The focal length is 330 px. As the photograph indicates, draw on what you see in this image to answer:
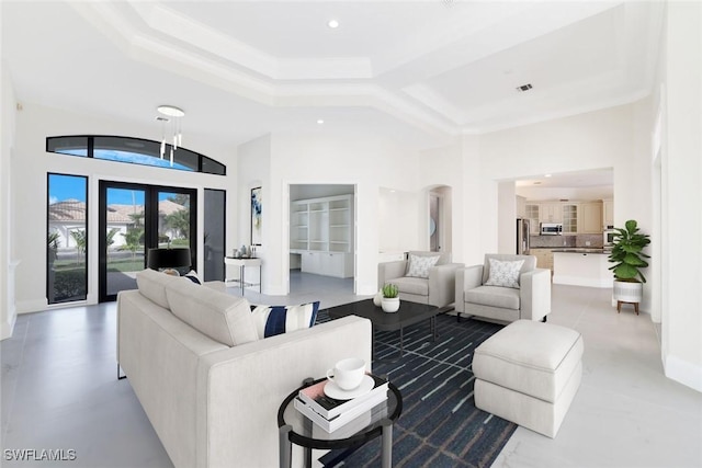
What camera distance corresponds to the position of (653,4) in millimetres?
2994

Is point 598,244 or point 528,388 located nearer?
point 528,388

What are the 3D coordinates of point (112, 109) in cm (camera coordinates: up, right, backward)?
(192, -367, -503)

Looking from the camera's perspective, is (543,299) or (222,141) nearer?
(543,299)

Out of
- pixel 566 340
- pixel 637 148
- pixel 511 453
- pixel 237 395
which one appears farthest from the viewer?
pixel 637 148

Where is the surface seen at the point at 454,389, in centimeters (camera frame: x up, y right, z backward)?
(-120, 80, -252)

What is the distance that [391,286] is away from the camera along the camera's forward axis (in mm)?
3469

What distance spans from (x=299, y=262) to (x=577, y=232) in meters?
8.89

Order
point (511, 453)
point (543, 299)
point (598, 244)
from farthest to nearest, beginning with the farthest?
point (598, 244) → point (543, 299) → point (511, 453)

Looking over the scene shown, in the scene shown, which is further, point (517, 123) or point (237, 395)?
point (517, 123)

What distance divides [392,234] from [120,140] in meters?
5.79

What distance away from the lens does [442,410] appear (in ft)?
7.32

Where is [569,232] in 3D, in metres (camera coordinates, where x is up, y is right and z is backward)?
(0.04, 7.01, -10.48)

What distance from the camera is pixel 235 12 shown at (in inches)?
137

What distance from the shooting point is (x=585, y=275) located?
23.8ft

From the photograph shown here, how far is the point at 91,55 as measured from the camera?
3512 millimetres

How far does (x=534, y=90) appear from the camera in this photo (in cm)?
529

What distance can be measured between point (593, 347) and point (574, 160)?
347 cm

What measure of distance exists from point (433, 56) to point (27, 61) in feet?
15.2

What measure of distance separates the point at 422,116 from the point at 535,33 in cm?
258

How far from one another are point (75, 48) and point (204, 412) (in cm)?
405

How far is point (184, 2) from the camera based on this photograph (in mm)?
3354

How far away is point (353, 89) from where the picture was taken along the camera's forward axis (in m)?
4.78
